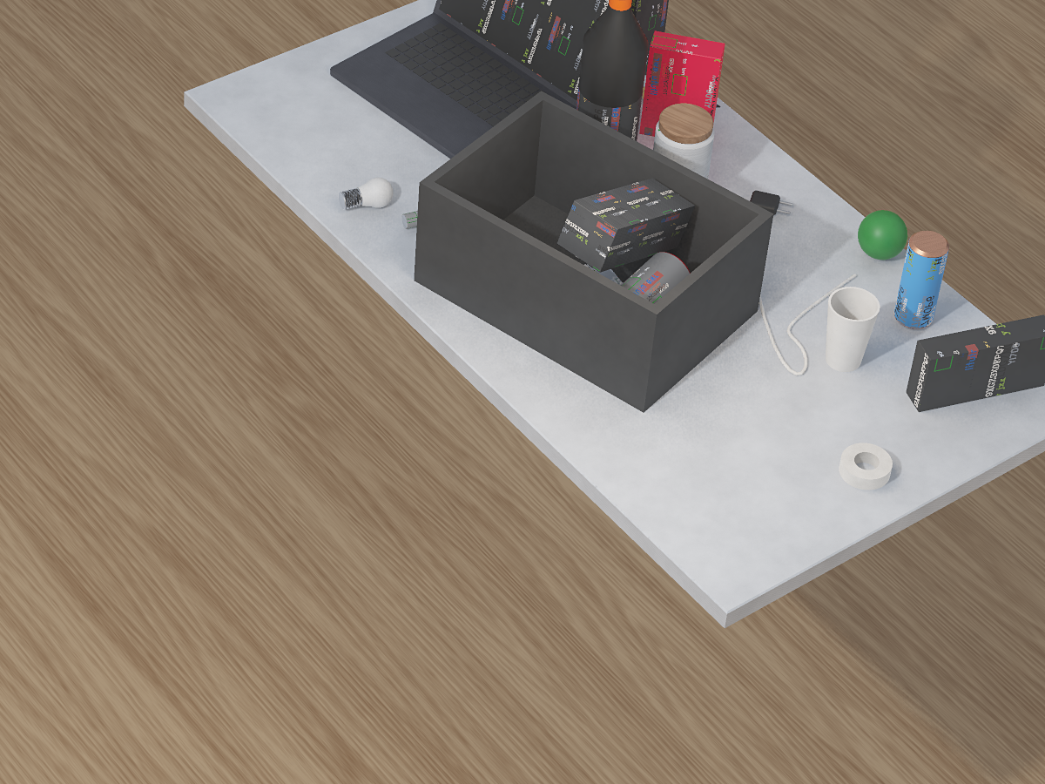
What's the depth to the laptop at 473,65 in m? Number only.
4.19
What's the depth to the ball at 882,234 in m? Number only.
3.91
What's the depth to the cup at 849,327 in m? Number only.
3.73
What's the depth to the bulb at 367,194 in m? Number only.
3.94
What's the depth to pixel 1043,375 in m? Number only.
3.78
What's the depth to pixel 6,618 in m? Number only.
4.40
